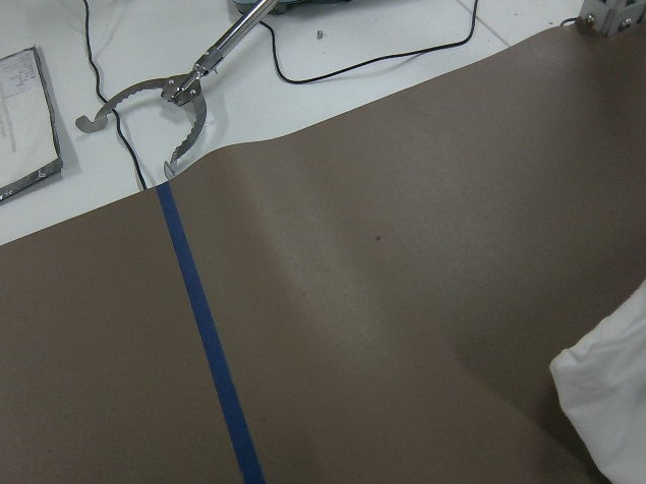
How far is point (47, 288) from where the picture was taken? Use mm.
It's about 313 mm away.

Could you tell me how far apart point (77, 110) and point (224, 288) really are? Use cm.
About 40.7 cm.

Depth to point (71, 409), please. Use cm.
Maybe 26.8 cm.

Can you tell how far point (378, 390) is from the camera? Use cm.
It's about 25.5 cm away.

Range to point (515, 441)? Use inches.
About 9.2 in.

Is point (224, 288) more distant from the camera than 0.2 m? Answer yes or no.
yes

